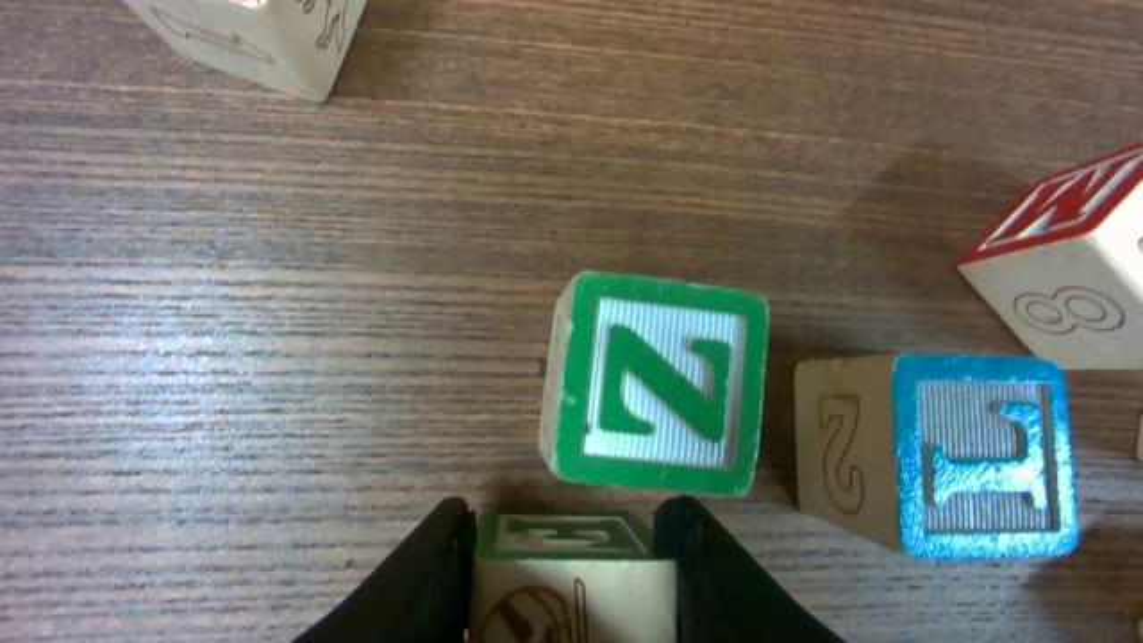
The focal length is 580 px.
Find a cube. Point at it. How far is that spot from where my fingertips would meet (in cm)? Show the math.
Where the fingertips would meet: at (568, 528), depth ≈ 9.5 cm
Cube: at (656, 354), depth ≈ 8.5 cm
Ahead = object depth − fingertip depth = 8.5 − 9.5 = -1.0 cm
Right of the fingertips ≈ 1.3 cm
Down from the fingertips ≈ -2.9 cm
Total distance = √(ahead² + right² + down²) = √((-1.0)² + 1.3² + (-2.9)²) = 3.3 cm
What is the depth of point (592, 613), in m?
0.078
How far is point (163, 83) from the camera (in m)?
0.113
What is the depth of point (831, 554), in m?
0.118
